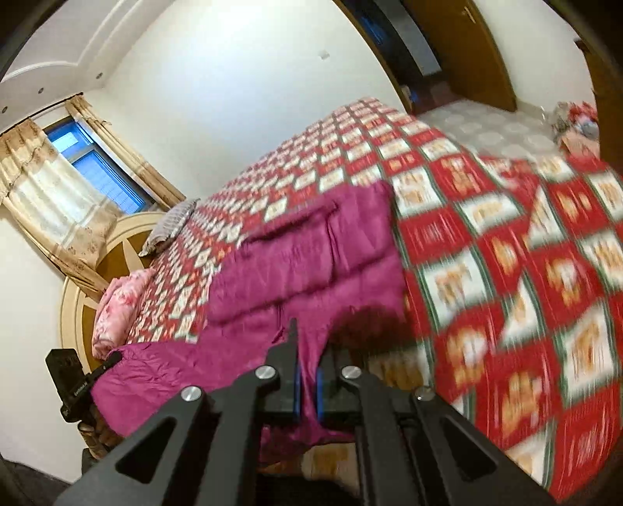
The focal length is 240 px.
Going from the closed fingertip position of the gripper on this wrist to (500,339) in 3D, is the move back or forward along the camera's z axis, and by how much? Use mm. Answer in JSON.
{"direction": "forward", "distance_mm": 37}

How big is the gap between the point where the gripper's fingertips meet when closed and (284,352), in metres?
0.038

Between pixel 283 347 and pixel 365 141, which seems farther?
pixel 365 141

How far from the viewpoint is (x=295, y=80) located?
1.722 m

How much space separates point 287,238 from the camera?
0.447 metres

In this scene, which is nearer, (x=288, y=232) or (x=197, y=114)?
(x=288, y=232)

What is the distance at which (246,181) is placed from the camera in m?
1.251

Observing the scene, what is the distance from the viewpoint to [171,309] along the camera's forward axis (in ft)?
2.394

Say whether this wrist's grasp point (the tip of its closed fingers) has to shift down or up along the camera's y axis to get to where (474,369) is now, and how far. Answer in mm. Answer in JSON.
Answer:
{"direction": "down", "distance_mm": 62}

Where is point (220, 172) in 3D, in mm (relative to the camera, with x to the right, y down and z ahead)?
(-902, -1005, 2321)

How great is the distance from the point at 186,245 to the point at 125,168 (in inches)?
55.25

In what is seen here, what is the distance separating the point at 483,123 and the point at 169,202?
2.898 meters

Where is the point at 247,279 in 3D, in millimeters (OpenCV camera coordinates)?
(-101, 24, 411)

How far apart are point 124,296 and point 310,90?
2215 mm

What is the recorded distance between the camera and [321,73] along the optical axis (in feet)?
5.486

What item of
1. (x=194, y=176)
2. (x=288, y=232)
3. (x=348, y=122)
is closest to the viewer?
(x=288, y=232)

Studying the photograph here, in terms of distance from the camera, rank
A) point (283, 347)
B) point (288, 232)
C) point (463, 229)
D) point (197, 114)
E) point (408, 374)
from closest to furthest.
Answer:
1. point (283, 347)
2. point (408, 374)
3. point (463, 229)
4. point (288, 232)
5. point (197, 114)

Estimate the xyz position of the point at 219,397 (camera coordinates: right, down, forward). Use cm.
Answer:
(-2.8, 4.4, 6.7)

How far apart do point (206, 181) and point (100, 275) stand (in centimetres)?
155.3

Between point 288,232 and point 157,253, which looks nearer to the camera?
point 288,232

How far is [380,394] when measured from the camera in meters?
0.066

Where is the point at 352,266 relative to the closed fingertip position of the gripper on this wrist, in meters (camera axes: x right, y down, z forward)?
(0.064, -0.036, 0.190)

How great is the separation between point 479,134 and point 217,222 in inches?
75.31

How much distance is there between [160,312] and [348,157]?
2.834 feet

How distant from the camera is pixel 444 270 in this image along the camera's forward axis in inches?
10.16

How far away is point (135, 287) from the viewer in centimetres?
107.7

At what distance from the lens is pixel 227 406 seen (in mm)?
60
